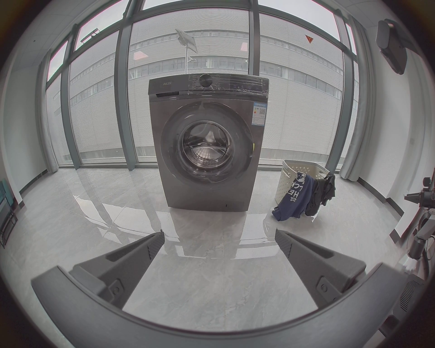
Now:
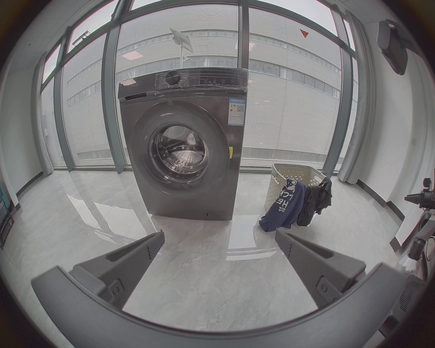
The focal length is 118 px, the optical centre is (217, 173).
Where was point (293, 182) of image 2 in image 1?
[303, 175]
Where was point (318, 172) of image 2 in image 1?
[322, 168]
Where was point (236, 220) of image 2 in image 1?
[250, 212]
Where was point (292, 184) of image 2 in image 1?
[302, 177]
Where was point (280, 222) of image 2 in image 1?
[291, 211]
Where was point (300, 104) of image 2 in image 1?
[305, 106]
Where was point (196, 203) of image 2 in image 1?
[217, 195]
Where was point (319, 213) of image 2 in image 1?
[324, 204]
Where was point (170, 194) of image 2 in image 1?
[193, 186]
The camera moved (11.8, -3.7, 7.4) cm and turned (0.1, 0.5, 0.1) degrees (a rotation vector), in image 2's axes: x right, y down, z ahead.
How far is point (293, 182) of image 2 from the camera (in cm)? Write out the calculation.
Match in image 1: (303, 175)
Lens distortion: too large to triangulate
Depth by eye ≈ 55.2 cm
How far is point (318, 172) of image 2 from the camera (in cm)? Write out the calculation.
Match in image 1: (322, 168)
Lens distortion: too large to triangulate
Depth by eye ≈ 70.4 cm
